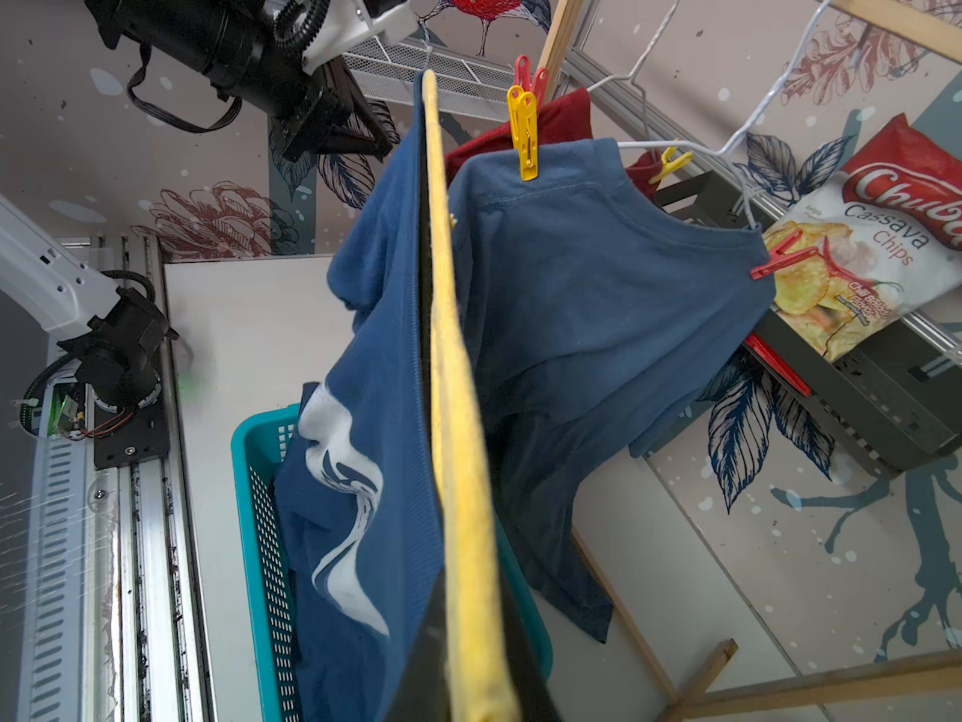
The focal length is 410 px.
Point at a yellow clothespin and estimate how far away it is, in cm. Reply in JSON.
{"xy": [526, 109], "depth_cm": 27.8}
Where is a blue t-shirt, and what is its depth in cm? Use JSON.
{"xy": [611, 299], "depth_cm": 41.5}
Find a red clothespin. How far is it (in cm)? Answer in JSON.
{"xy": [783, 259], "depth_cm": 39.7}
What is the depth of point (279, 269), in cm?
77.4
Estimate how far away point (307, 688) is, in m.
0.39
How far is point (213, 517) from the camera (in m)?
0.49
